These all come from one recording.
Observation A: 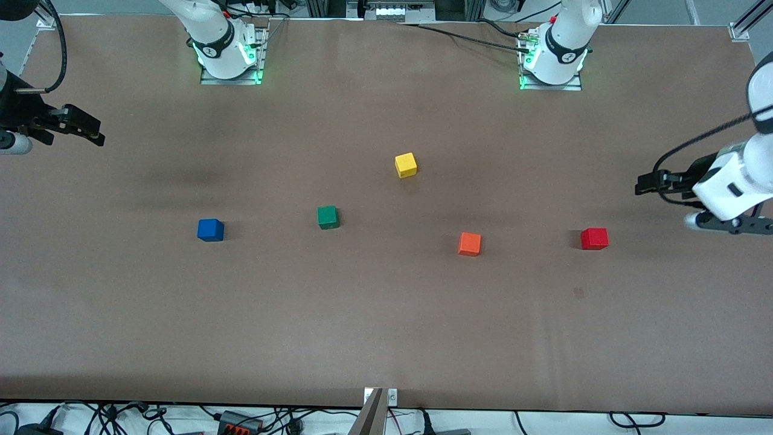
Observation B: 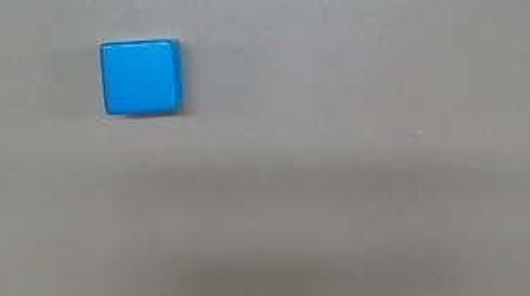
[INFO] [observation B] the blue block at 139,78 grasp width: 2.2 inches
